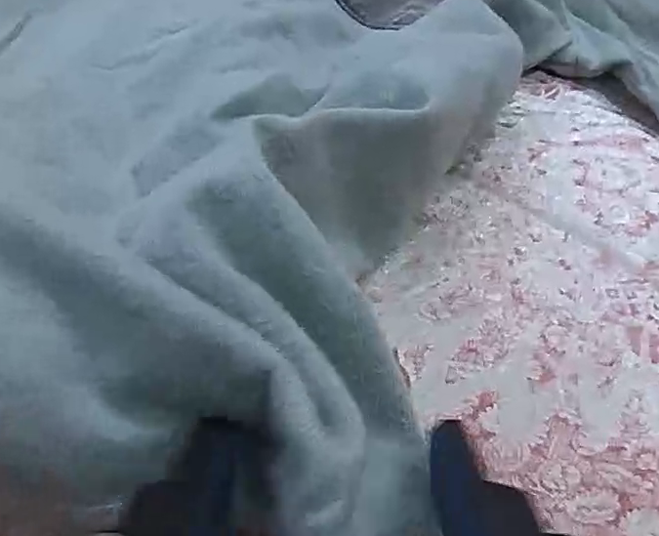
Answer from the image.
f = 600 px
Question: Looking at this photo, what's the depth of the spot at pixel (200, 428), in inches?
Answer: The spot at pixel (200, 428) has a depth from the camera of 4.3 inches.

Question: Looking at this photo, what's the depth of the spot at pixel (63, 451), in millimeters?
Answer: In this image, the depth of the spot at pixel (63, 451) is roughly 105 millimeters.

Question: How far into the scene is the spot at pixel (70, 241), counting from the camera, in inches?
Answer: The spot at pixel (70, 241) sits 4.6 inches from the camera.

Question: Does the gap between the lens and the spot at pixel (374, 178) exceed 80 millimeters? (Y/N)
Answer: Y

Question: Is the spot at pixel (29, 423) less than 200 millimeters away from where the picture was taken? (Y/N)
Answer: Y

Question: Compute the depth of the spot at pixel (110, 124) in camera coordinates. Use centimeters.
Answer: The camera is separated from the spot at pixel (110, 124) by 20.6 centimeters.

